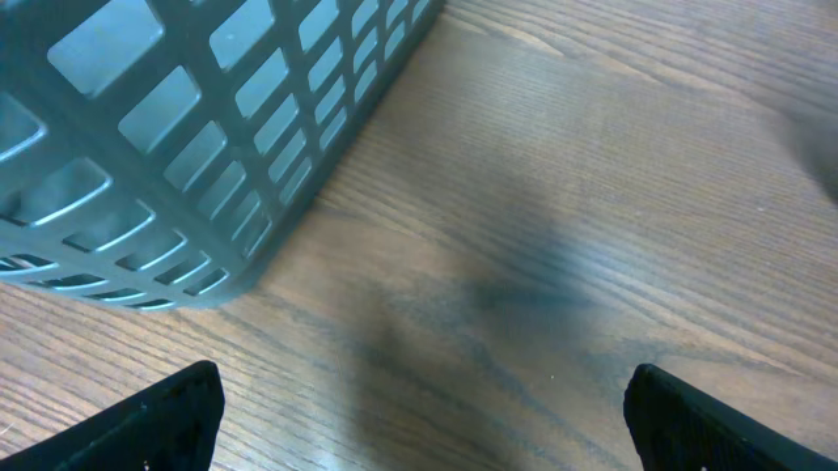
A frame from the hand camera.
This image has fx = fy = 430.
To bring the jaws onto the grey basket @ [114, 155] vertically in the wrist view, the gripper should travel 45 millimeters up.
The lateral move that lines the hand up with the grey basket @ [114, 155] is 74 millimeters to the left.
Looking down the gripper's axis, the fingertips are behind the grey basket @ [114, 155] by 31 millimeters.
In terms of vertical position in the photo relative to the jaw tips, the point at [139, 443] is further down.
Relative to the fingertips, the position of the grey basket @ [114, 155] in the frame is higher.
